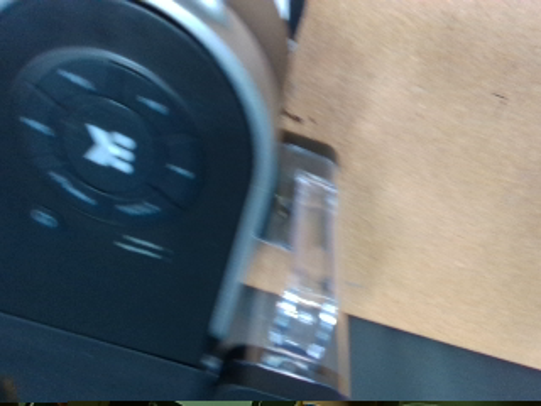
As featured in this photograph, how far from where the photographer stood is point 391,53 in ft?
1.528

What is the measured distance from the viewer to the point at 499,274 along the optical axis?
58.6 centimetres

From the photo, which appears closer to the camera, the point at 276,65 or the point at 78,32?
the point at 78,32

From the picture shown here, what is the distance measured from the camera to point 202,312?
234 mm

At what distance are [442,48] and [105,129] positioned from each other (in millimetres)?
359

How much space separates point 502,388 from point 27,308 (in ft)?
1.865

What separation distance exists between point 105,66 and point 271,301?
0.170 m

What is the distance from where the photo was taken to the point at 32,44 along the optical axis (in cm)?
17.3

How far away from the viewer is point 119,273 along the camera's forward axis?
225mm

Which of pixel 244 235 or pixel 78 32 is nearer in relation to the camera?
pixel 78 32

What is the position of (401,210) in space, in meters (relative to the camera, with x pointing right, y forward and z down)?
(0.131, 0.554, 0.009)

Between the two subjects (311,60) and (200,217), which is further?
(311,60)

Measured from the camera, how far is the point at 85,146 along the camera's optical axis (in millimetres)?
192

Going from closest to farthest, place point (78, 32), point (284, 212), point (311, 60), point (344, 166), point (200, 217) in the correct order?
point (78, 32)
point (200, 217)
point (284, 212)
point (311, 60)
point (344, 166)

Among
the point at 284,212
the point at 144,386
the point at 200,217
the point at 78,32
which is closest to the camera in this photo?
the point at 78,32

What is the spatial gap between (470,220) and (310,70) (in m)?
0.236

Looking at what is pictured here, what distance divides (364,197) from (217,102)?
38.9 centimetres

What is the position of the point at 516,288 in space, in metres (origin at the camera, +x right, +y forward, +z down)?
(0.270, 0.593, 0.098)

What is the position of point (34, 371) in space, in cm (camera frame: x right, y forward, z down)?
(-12.6, 26.8, 8.7)

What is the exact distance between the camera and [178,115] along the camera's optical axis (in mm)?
181

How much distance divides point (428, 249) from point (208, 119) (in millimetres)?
447

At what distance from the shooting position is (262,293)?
12.30 inches

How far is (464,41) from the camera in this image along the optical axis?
1.491ft
